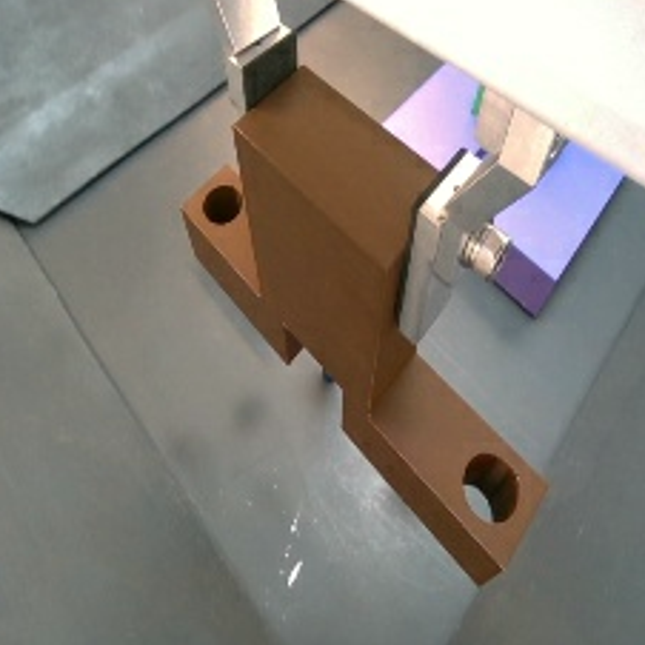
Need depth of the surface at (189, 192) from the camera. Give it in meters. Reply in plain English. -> Seen from the camera, the surface at (189, 192) lies at a depth of 0.544 m.
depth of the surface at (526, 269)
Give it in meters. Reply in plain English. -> The estimated depth of the surface at (526, 269) from the camera is 0.452 m.
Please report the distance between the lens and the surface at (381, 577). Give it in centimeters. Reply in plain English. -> The z-distance from the camera to the surface at (381, 577) is 37.3 cm.
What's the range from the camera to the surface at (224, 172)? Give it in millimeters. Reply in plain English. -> Seen from the camera, the surface at (224, 172) lies at a depth of 228 mm.
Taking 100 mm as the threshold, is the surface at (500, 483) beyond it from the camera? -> yes
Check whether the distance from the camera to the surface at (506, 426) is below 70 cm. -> yes
